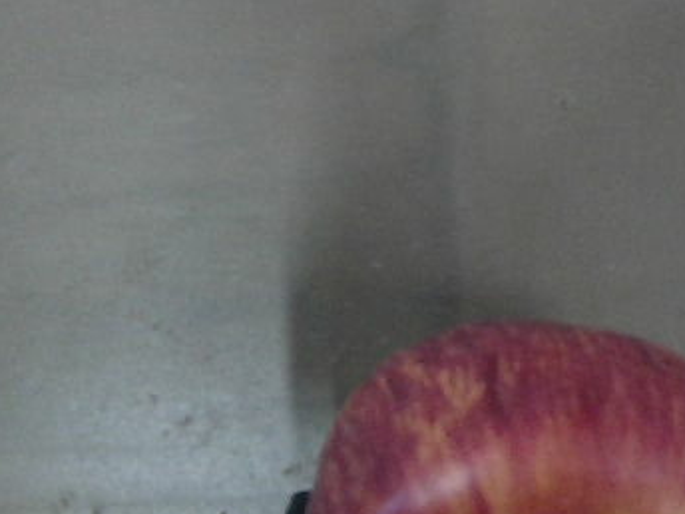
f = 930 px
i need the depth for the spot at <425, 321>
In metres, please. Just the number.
0.156
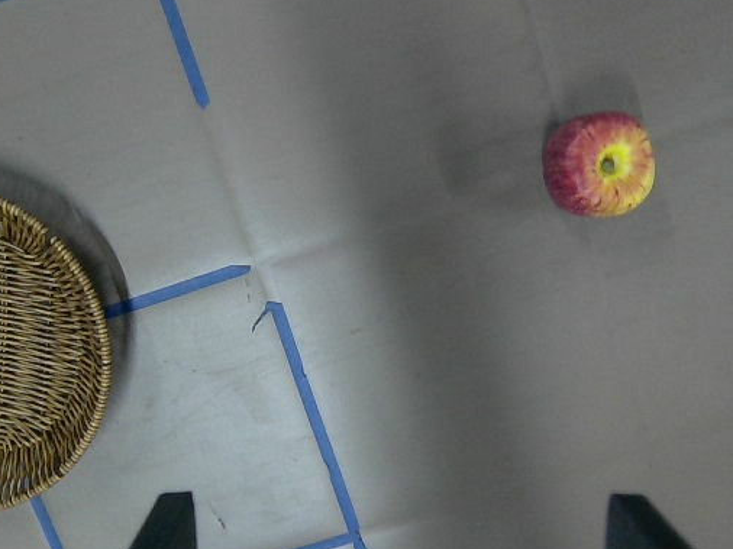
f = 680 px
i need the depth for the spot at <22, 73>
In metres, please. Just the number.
0.469
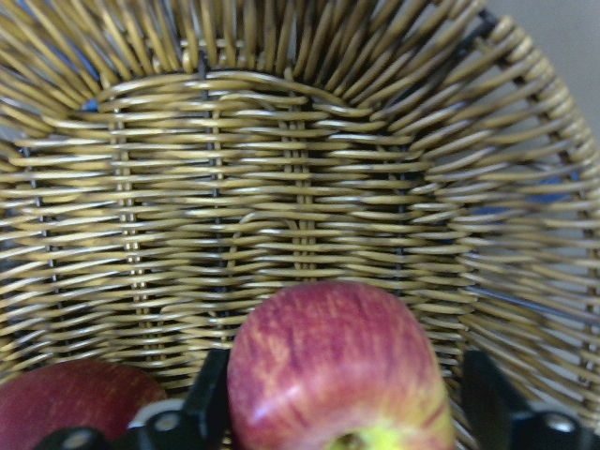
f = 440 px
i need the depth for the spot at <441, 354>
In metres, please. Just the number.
0.197
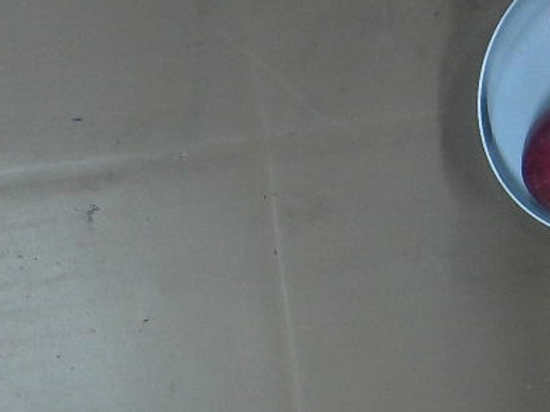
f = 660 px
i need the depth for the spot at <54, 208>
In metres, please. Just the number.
0.435
